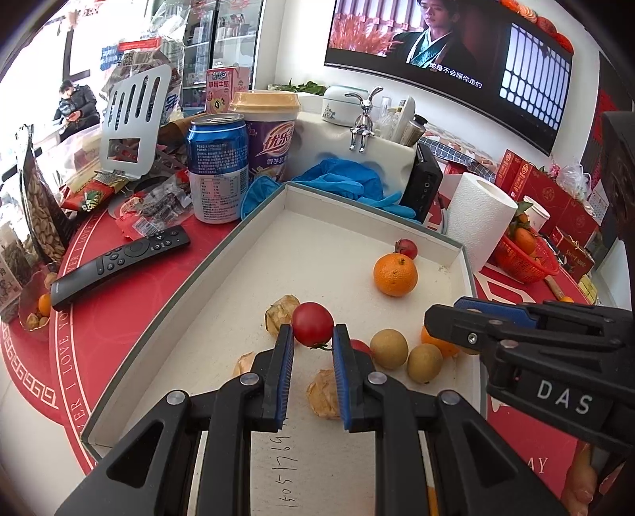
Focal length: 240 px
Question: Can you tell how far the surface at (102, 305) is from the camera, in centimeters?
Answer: 15.5 centimeters

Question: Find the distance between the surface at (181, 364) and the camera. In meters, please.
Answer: 0.136 meters

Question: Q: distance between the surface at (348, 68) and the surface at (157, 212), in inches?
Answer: 70.7 inches

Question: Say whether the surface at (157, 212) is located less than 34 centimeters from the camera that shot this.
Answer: yes

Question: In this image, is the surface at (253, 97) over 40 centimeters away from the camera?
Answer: no

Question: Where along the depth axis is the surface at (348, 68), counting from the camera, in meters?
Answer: 1.277 meters

